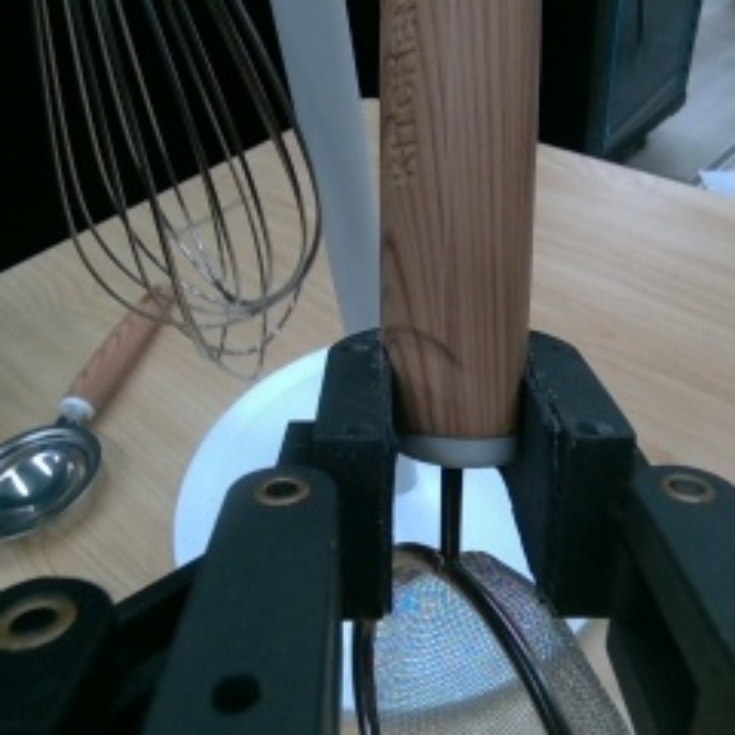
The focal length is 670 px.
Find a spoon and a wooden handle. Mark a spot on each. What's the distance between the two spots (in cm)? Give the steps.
Spoon: pixel (35, 473), depth ~ 33.4 cm
Wooden handle: pixel (460, 44), depth ~ 8.4 cm
Gap across the image ~ 21.7 cm
Depth gap = 33.4 - 8.4 = 25.0 cm
Total distance = sqrt(gap across the image**2 + depth gap**2) = sqrt(21.7**2 + 25.0**2) = 33.1 cm
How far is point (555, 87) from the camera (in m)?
1.526
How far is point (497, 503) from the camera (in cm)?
29.4
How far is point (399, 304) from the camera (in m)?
0.094
